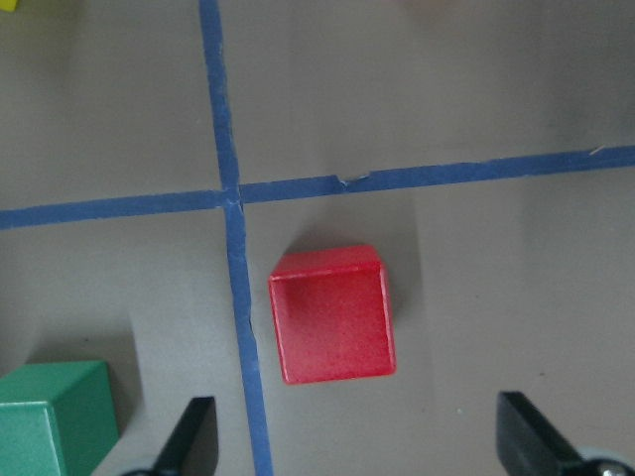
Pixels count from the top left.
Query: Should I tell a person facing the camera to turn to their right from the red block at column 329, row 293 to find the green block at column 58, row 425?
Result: yes
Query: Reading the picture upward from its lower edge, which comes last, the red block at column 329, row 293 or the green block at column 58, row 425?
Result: the red block
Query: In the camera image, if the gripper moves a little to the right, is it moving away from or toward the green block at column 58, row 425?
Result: away from
